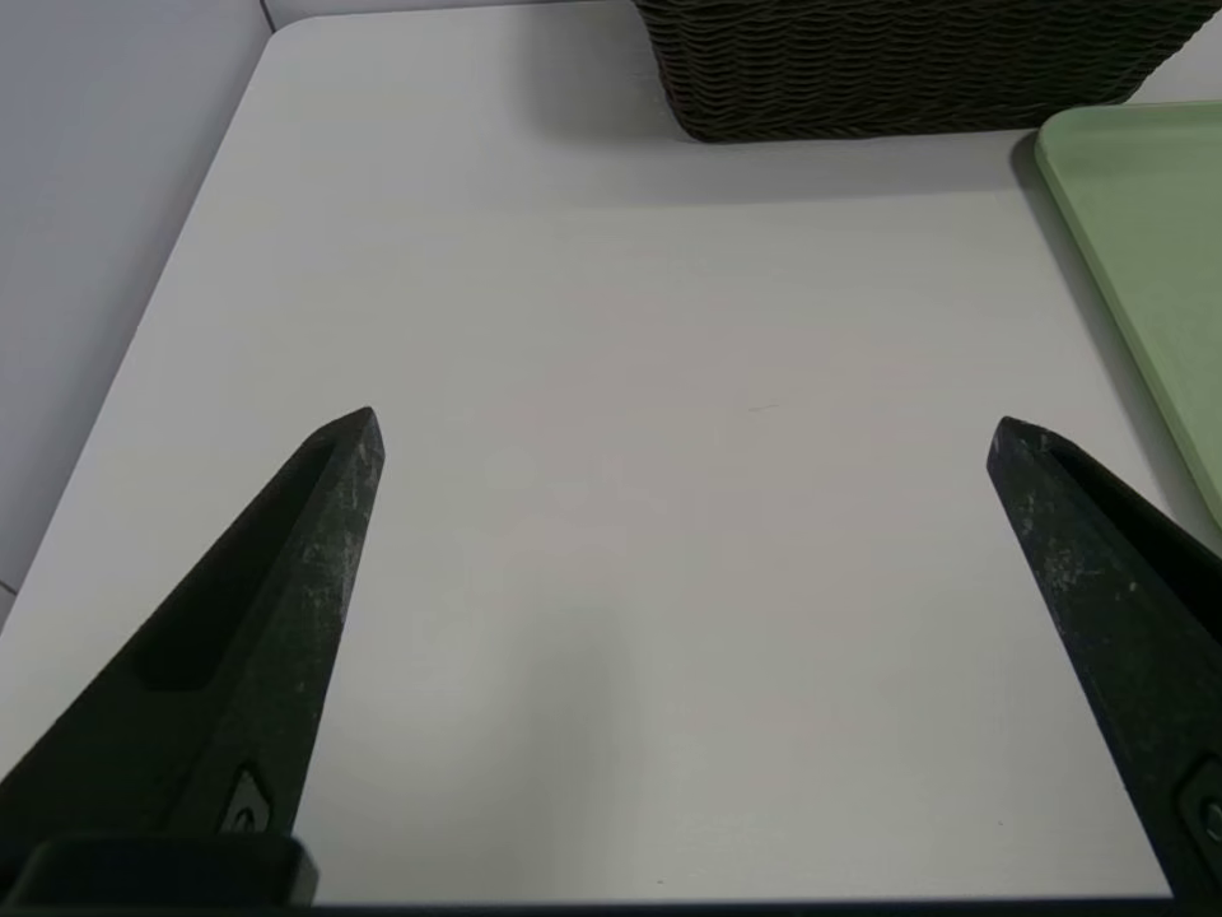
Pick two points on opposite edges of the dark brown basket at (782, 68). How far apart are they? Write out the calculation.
True span ≈ 23.7 cm
Opposite edges: (660, 70), (1152, 70)
Span in the image = 1152 − 660 = 492 px
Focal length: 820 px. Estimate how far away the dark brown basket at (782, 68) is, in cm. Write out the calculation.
Depth = focal length × true span ÷ span in the image = 820 × 23.7 ÷ 492 = 39.5 cm
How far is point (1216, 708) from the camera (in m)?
0.075
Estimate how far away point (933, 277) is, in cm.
36.2
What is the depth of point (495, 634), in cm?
27.6
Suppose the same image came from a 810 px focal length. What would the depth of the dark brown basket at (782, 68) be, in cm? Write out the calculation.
Depth = focal length × true span ÷ span in the image = 810 × 23.7 ÷ 492 = 39.0 cm
